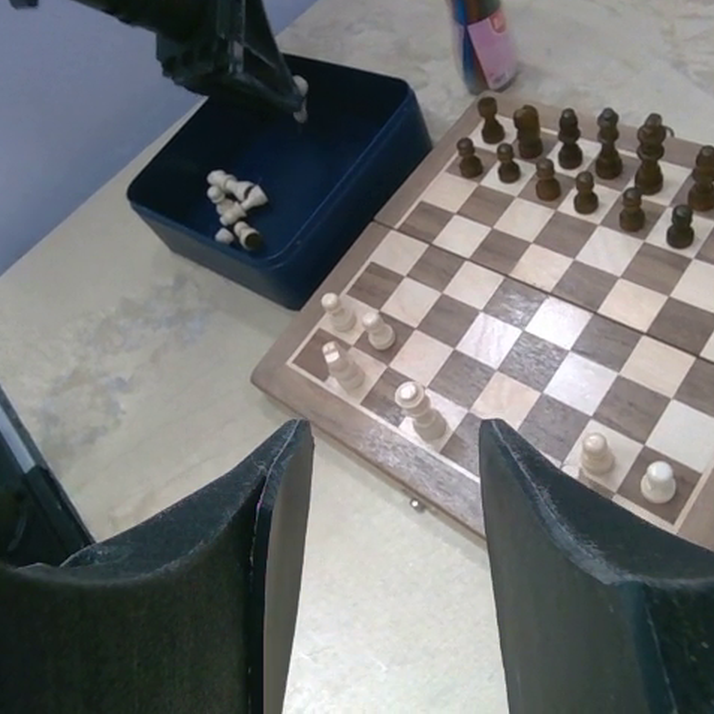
**What's the sideways correction so the jaws line up with the dark blue tray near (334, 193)? Measure in cm.**
4.4 cm left

**Is the board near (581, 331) less than 60 cm from where the fingers end?**
Yes

**Along the gripper's pointing direction, how far is the fingertip plane from the dark blue tray? Measure in cm.**
28.6 cm

